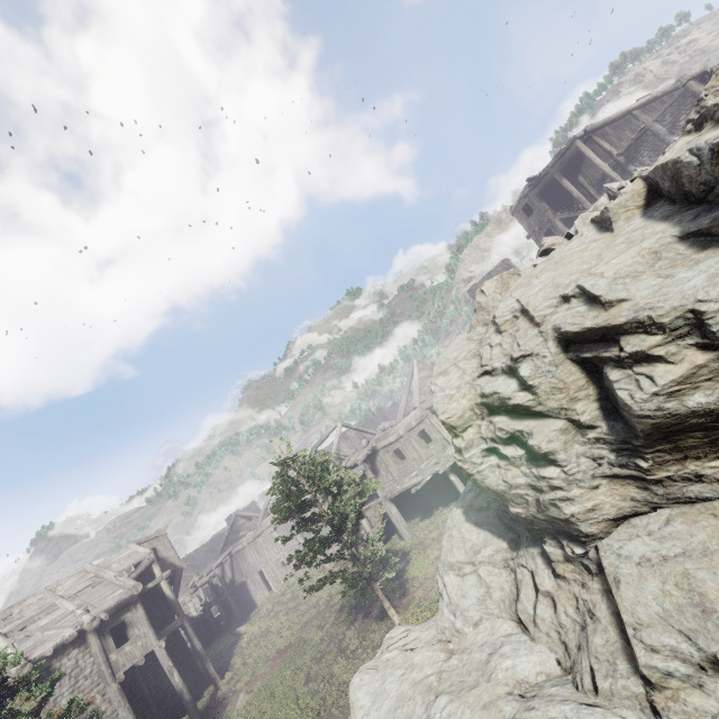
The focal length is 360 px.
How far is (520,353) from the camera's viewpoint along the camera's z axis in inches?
226

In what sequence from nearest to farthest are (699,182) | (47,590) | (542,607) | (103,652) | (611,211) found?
(699,182) → (611,211) → (542,607) → (103,652) → (47,590)

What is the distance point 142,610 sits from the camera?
19.2m

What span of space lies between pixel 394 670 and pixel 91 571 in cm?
2260

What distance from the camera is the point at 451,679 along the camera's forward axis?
21.6 feet

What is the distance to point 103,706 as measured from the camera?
638 inches

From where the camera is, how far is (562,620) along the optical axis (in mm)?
5719

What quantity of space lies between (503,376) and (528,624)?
170 inches

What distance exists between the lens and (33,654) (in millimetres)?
15719

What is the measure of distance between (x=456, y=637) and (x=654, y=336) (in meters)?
7.10

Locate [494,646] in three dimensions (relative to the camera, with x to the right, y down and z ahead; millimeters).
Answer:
(2446, 5187, 6496)

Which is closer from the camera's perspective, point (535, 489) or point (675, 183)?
point (675, 183)

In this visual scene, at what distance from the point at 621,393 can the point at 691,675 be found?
10.0ft

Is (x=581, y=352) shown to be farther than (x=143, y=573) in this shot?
No

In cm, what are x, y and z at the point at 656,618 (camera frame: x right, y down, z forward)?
(349, 304, 422)

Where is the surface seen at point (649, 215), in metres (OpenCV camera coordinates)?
(4.02, -2.00, 4.98)

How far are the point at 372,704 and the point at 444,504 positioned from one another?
1578 centimetres

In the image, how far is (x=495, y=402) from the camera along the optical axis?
6336 millimetres

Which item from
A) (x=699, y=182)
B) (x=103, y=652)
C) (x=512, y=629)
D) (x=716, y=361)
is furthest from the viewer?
(x=103, y=652)

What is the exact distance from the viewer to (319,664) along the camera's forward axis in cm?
1488

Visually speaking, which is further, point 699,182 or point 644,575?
point 644,575

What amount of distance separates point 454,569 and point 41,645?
1997cm

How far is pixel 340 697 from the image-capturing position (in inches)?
462
